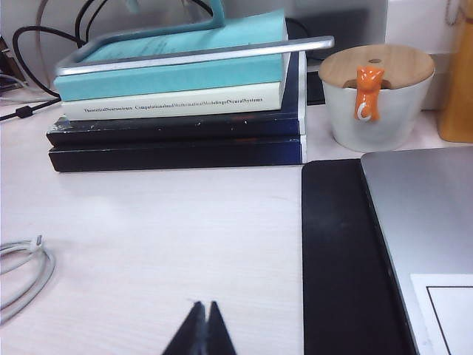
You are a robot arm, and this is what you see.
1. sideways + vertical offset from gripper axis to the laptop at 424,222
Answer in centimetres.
right 15 cm / down 8 cm
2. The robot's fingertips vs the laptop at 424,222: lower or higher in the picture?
lower
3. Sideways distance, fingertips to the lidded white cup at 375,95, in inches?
right 5 in
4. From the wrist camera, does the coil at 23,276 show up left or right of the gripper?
left
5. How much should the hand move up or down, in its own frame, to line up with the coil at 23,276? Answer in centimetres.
down 14 cm
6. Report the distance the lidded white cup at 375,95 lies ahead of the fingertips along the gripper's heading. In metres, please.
0.23 m
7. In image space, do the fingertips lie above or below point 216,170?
below
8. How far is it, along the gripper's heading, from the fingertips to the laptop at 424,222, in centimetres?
14 cm
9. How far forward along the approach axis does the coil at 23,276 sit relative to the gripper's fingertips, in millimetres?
130 mm
